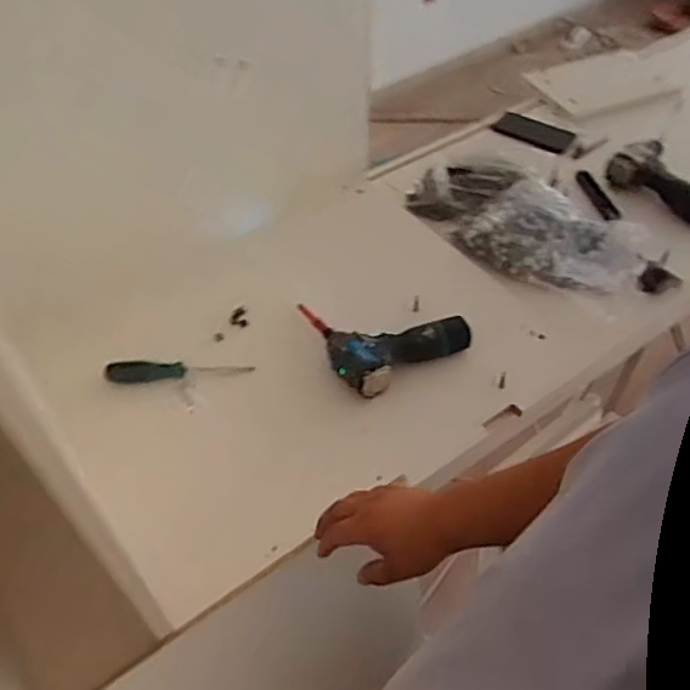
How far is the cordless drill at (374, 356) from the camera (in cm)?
105.0
